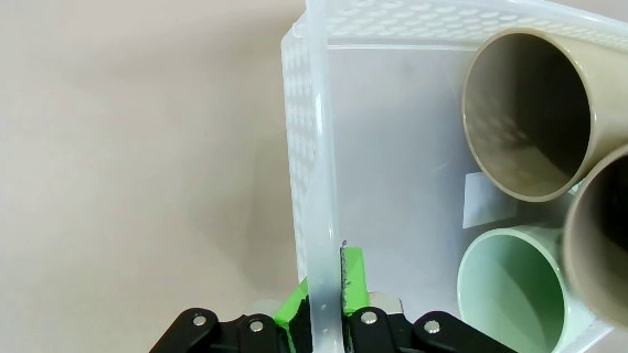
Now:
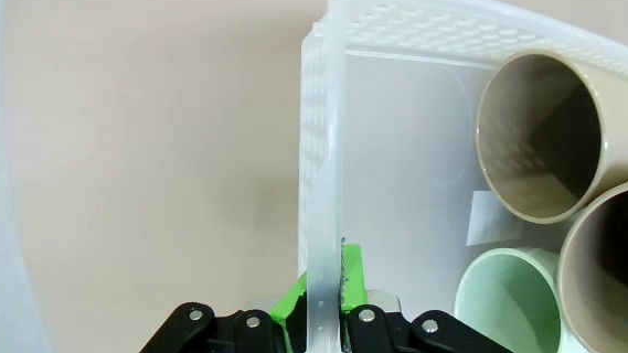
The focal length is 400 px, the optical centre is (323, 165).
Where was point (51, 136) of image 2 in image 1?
out of view
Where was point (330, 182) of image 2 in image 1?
moved
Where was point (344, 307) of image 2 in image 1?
moved
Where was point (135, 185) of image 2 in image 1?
out of view
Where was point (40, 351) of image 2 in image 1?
out of view
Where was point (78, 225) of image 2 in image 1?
out of view
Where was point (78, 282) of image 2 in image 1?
out of view
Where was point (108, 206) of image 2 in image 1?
out of view
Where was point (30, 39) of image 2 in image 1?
out of view
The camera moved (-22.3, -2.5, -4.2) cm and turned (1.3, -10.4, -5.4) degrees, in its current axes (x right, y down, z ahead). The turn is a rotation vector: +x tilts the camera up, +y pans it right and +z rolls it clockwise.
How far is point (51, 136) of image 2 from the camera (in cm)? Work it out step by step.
Same point in image 1: out of view, so can't triangulate
Estimated depth ≈ 27.4 cm
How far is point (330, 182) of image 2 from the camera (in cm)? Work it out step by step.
Same point in image 1: it moved, so can't triangulate
Estimated depth ≈ 13.6 cm
